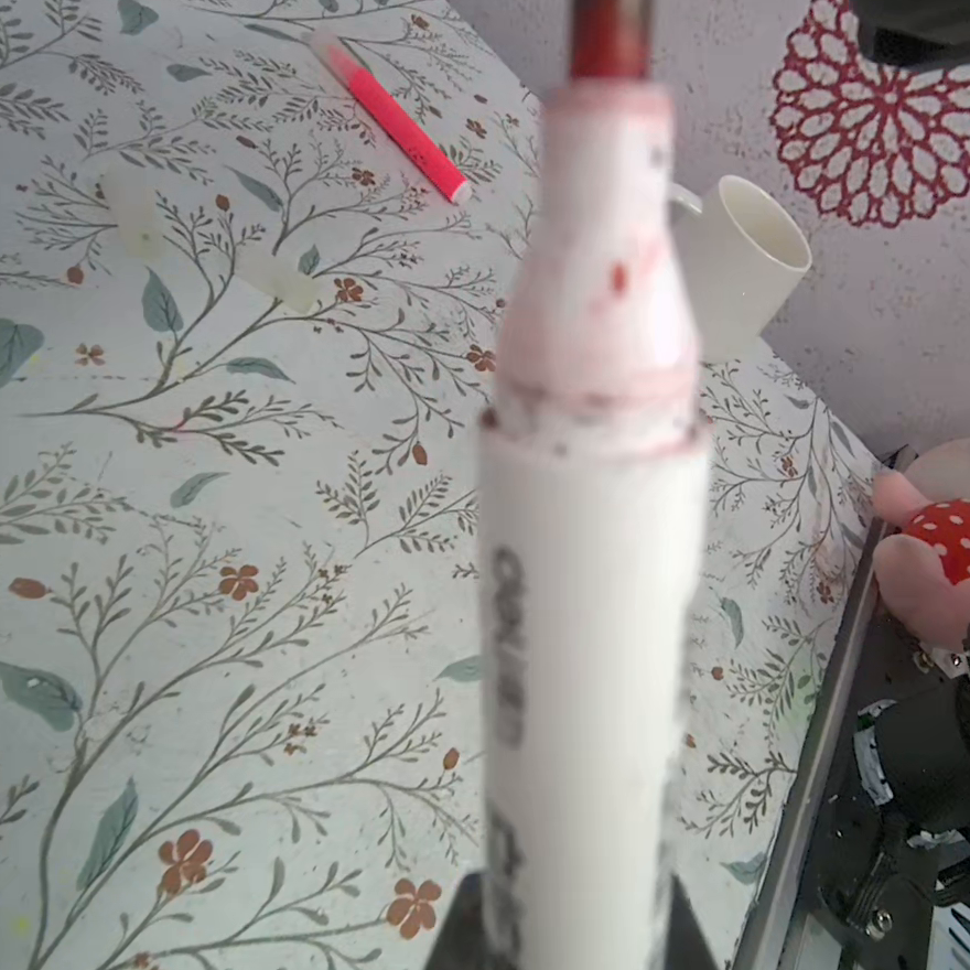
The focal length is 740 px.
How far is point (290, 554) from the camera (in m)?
0.289
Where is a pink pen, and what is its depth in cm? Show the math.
Position in the image: (354, 74)
Opposite edges: (317, 34), (465, 198)
Size in the image = √((465 − 317)² + (198 − 34)²) = 221 px
Physical size ≈ 13.9 cm
Depth = focal length × physical size ÷ size in the image = 740 × 13.9 ÷ 221 = 46.5 cm
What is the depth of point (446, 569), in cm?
32.4
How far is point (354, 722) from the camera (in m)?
0.270
